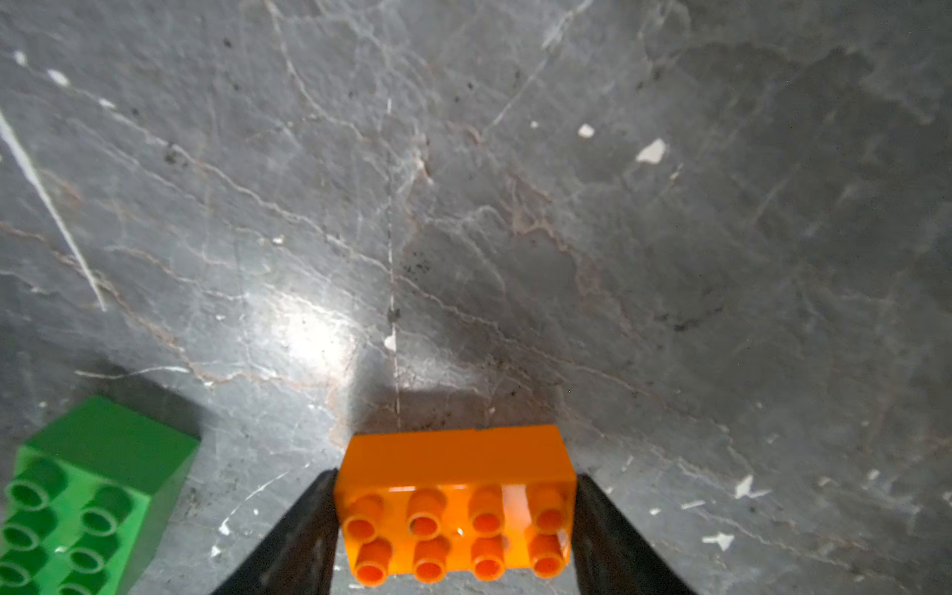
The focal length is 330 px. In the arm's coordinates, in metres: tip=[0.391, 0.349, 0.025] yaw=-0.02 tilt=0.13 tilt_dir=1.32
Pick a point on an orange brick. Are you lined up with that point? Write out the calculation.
Orange brick: at (456, 507)
Going straight down, the gripper lands at: (462, 488)
Error right in the image ≈ -0.001 m
Error up in the image ≈ 0.004 m
Image right, in the arm's axes = (cos(yaw), sin(yaw)) = (cos(-0.02), sin(-0.02)) = (1.000, -0.020)
Image up, in the arm's axes = (-sin(yaw), cos(yaw)) = (0.020, 1.000)
Move = error right × image right + error up × image up = -0.001 × (1.000, -0.020) + 0.004 × (0.020, 1.000) = (-0.001, 0.004) m
Target = tip + move = (0.391, 0.349) + (-0.001, 0.004) = (0.390, 0.353) m
Length of the move = √((-0.001)² + 0.004²) = 0.004 m
Lined up (within 0.02 m)? 0.004 < 0.02, so yes
